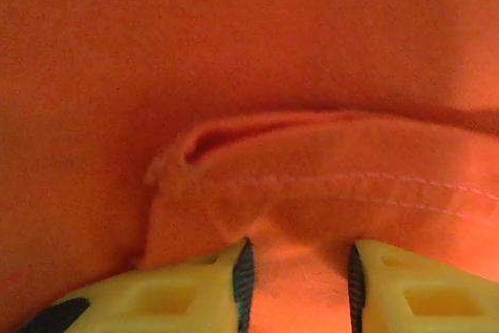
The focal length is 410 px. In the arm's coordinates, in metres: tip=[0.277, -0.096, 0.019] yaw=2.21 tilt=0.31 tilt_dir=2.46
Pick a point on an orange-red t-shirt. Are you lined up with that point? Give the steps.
Orange-red t-shirt: pixel (284, 9)
Going straight down, the gripper lands at: (300, 258)
Error right in the image: about -0.002 m
Error up in the image: about 0.055 m
Image right, in the arm's axes = (cos(yaw), sin(yaw)) = (cos(2.21), sin(2.21)) = (-0.597, 0.803)
Image up, in the arm's axes = (-sin(yaw), cos(yaw)) = (-0.803, -0.597)
Move = error right * image right + error up * image up = -0.002 * (-0.597, 0.803) + 0.055 * (-0.803, -0.597) = (-0.043, -0.034) m
New position = tip + move = (0.277, -0.096) + (-0.043, -0.034) = (0.234, -0.130) m
Length of the move = sqrt((-0.043)^2 + (-0.034)^2) = 0.055 m
Lined up (within 0.02 m)? 0.055 >= 0.02, so no
